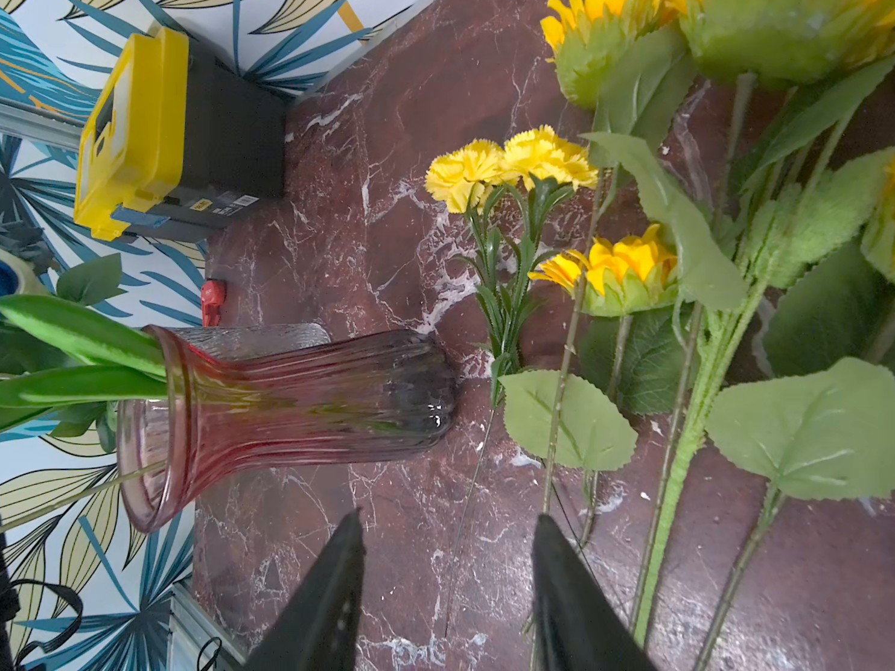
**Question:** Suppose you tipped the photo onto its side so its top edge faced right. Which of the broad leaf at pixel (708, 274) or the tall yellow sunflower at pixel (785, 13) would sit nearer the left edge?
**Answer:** The broad leaf.

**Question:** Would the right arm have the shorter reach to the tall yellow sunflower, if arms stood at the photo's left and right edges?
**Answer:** Yes.

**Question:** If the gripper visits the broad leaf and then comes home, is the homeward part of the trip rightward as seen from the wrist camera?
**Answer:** No.

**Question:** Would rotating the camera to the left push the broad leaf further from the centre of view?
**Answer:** Yes.

